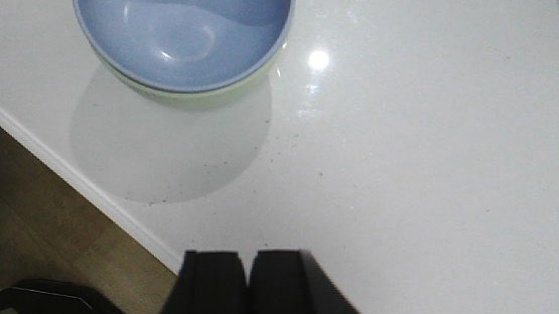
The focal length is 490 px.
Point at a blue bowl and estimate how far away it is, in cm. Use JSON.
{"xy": [184, 5], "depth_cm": 35.9}
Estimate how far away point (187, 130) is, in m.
0.348
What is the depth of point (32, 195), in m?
1.153
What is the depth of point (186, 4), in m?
0.359
